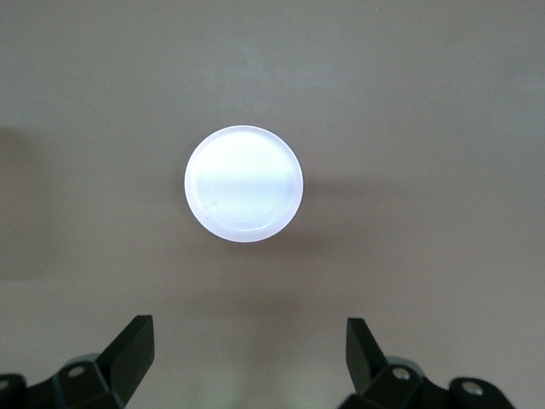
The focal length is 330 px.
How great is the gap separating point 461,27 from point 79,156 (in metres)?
0.613

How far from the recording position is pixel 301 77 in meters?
0.495

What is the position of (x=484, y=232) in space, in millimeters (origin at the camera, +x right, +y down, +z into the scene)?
(357, 45, 555)

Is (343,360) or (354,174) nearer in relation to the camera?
(354,174)

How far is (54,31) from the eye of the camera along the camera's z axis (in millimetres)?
478

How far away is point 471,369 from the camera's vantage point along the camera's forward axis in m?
0.616

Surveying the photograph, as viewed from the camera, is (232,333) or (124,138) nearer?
(124,138)

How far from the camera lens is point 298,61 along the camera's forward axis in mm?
489

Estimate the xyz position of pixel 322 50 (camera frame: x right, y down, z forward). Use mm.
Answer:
(71, -230, 486)

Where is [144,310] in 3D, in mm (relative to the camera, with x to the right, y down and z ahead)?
(-232, 186, 584)

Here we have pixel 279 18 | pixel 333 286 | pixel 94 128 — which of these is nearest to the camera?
pixel 279 18

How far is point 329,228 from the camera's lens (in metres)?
0.551

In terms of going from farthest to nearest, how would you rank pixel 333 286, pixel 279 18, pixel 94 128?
pixel 333 286, pixel 94 128, pixel 279 18

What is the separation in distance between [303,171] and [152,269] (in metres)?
0.307

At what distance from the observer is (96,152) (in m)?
0.519

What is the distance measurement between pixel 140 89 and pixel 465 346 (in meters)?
0.715

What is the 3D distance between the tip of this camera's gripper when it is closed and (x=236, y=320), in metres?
0.453

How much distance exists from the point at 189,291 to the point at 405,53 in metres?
0.519

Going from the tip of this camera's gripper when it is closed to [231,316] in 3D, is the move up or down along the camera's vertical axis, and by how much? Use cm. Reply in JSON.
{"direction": "down", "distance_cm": 13.8}

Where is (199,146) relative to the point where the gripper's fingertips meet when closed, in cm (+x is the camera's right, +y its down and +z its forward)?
(-10.3, -14.9, 33.6)

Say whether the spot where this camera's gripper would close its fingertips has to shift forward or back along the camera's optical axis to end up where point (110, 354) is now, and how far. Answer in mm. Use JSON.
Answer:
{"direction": "back", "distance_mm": 47}

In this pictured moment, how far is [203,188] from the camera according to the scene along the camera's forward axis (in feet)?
1.746

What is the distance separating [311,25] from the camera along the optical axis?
18.80 inches

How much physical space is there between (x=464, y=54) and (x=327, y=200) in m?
0.299

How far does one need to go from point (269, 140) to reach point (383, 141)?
0.590 feet

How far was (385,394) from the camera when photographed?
0.096 metres

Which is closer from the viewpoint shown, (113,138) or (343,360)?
(113,138)
